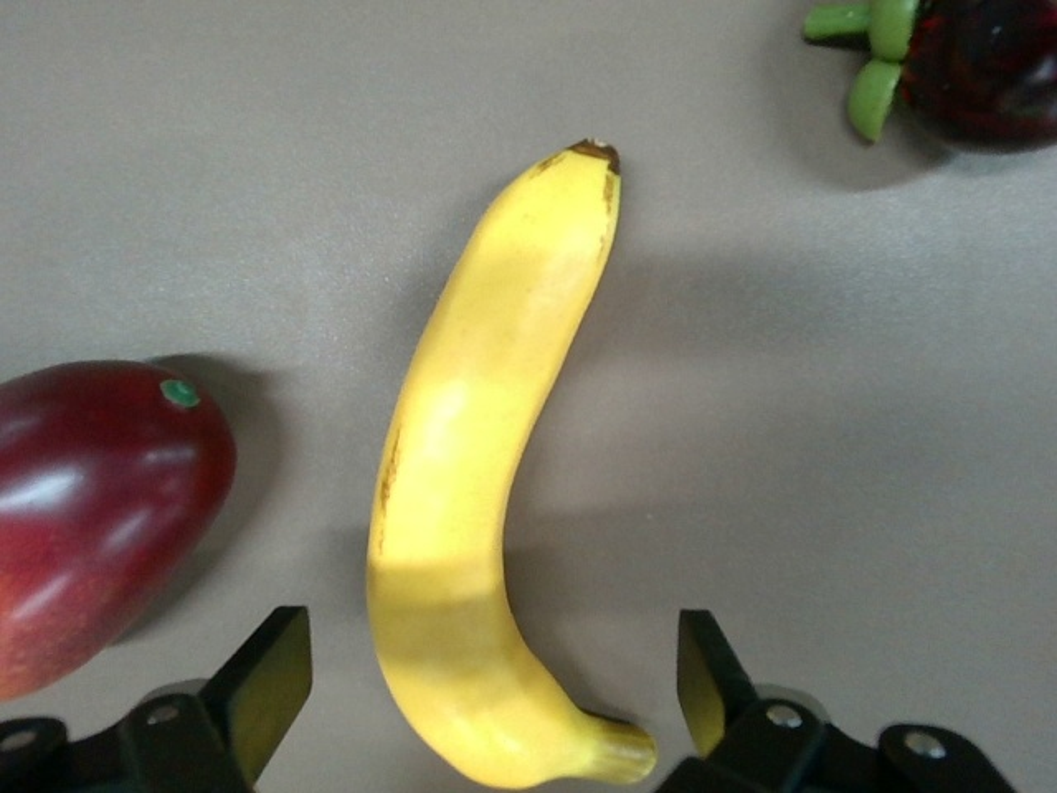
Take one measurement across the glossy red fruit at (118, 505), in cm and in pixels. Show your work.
Real size ~ 7.1 cm
Endpoints: (118, 364), (118, 633)
Apparent size = 633 - 364 = 269 px
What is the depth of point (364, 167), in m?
0.187
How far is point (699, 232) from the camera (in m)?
0.191
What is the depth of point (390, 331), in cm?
19.5
